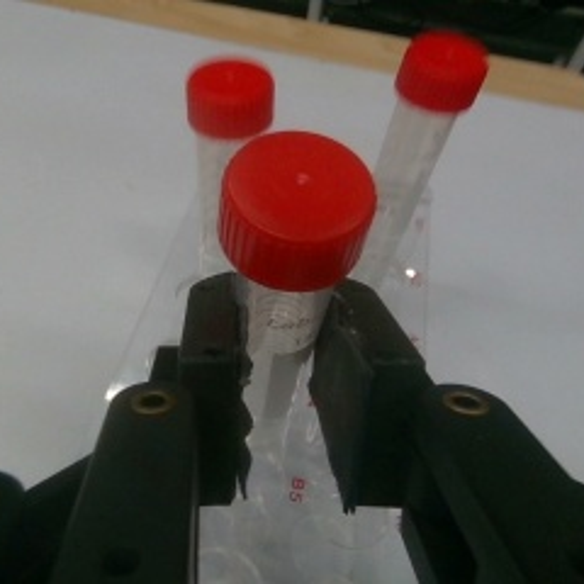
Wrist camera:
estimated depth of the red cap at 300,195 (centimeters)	6.7
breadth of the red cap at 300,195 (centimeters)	1.9
